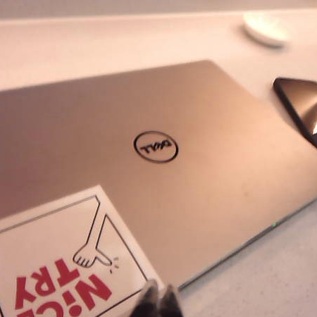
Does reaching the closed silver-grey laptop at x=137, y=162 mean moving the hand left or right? left
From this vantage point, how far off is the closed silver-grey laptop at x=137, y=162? 26.7 centimeters
